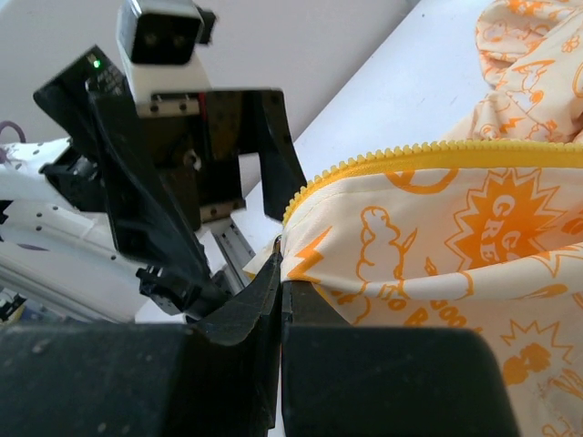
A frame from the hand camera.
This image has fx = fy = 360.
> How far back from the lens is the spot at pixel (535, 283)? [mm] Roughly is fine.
115 mm
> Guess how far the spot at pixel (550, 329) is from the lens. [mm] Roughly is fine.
133 mm
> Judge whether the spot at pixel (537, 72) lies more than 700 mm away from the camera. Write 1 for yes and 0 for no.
0
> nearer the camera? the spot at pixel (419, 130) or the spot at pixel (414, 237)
The spot at pixel (414, 237)
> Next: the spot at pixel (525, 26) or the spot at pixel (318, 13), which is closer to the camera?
The spot at pixel (525, 26)
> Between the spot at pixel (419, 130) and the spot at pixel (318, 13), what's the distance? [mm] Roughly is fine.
448 mm
